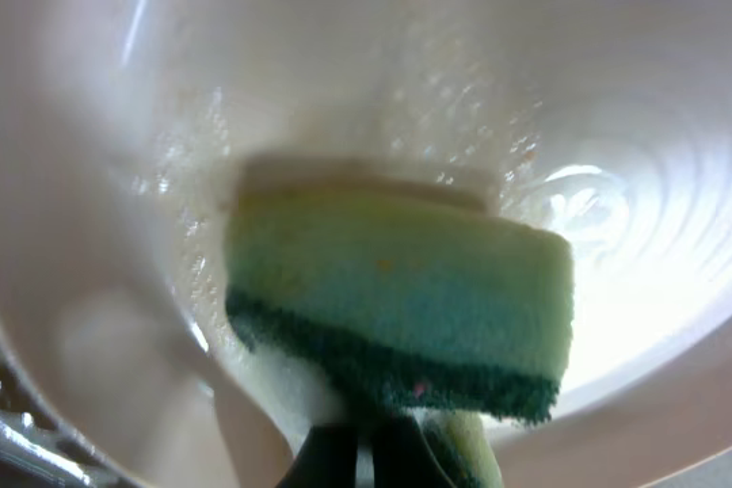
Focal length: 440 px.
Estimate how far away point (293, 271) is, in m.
0.072
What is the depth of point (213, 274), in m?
0.078
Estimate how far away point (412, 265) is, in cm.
7.3
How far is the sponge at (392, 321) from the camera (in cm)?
7.5
